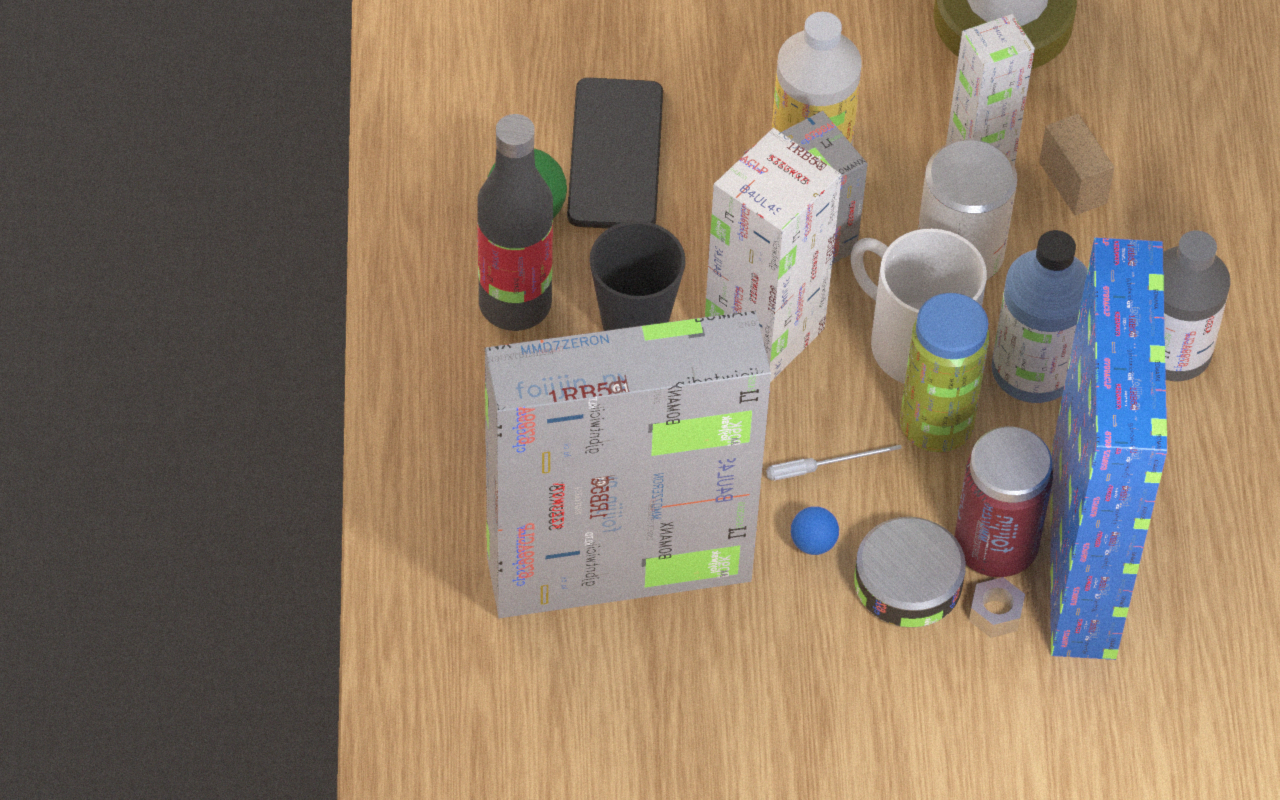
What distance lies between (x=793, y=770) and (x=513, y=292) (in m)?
0.46

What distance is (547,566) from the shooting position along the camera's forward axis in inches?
123.50

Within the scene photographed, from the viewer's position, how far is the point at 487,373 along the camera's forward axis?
9.785ft

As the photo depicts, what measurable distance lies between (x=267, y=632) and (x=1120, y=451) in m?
1.35

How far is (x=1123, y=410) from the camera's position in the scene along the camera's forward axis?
9.679ft

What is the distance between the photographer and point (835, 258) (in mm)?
3379

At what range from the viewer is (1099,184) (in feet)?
11.14

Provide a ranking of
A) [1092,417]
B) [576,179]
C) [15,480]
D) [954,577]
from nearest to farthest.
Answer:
[1092,417]
[954,577]
[576,179]
[15,480]

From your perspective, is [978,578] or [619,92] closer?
[978,578]

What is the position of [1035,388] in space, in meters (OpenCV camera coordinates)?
(0.318, -0.009, 3.296)

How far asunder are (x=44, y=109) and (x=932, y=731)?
164.4 centimetres

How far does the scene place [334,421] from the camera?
421.0cm

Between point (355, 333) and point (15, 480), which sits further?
point (15, 480)

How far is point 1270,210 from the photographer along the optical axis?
3.43 meters

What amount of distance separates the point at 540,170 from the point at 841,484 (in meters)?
0.36

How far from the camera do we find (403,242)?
338.6 cm

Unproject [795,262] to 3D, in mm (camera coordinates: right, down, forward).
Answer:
(121, -107, 3203)
